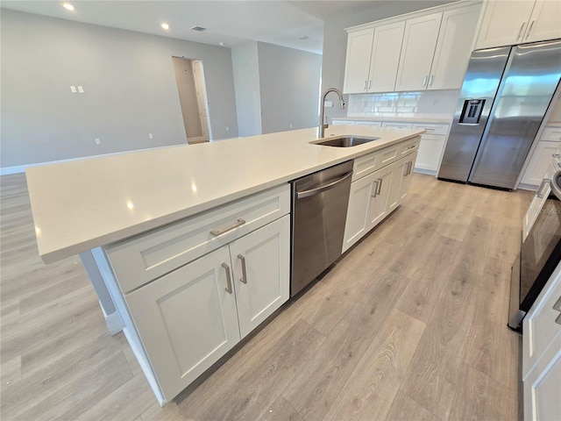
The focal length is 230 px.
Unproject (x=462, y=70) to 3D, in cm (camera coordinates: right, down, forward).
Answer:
(256, -197, 320)

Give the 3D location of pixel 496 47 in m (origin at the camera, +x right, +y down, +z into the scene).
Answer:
(2.64, -1.98, 2.78)

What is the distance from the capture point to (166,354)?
832 mm

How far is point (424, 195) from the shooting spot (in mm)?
3117

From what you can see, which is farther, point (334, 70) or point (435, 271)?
point (334, 70)

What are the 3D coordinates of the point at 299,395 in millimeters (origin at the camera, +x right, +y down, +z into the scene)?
(84, 825, 1019)

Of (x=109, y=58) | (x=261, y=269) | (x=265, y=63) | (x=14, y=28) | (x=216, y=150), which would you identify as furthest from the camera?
(x=265, y=63)

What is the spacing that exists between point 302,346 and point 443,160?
3643mm

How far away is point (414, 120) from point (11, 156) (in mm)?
7064

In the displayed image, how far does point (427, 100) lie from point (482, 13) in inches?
46.3

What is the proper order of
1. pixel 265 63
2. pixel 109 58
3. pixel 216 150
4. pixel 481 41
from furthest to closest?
pixel 265 63 → pixel 109 58 → pixel 481 41 → pixel 216 150

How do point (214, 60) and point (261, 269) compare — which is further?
point (214, 60)

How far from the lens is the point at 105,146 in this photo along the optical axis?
201 inches

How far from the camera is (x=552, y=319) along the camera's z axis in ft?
3.04

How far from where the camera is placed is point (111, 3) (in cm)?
355

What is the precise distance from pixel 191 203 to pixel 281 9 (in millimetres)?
4642

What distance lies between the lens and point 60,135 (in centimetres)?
454

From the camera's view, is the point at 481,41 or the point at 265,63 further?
the point at 265,63

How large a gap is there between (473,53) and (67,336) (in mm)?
4843

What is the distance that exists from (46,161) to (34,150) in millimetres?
248

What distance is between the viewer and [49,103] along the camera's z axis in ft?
14.1

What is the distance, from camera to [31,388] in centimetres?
106

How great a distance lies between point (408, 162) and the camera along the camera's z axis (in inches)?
94.7
